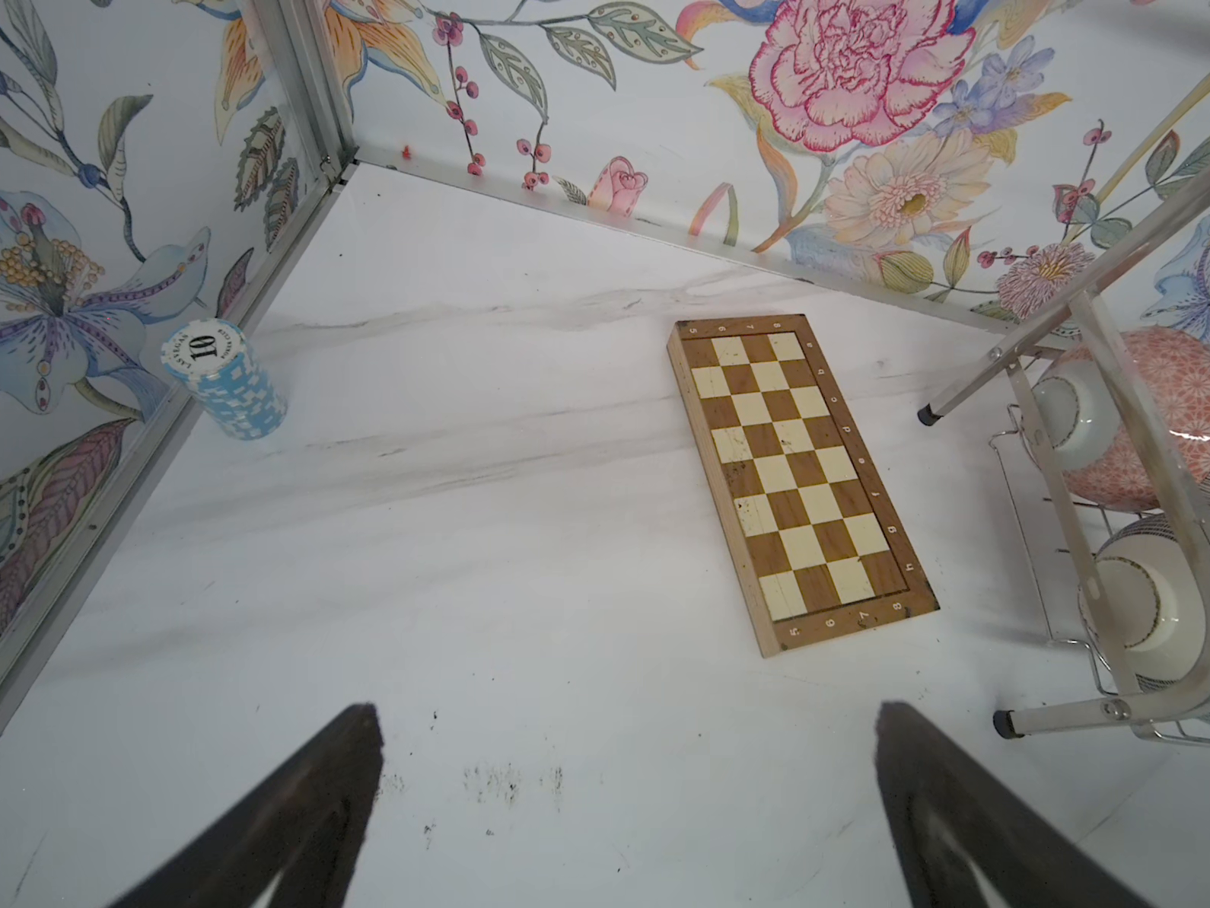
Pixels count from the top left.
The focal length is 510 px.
Prompt: Report the depth value at the brown-and-white chessboard. Answer in cm. Answer in JSON.
Response: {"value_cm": 33}

Prompt: Report the depth value at the rack at (1208,527). Answer in cm. Answer in JSON.
Response: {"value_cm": 24}

Prompt: Give me a length estimate for the brown-and-white chessboard. Answer in cm. Answer in JSON.
Response: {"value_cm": 24}

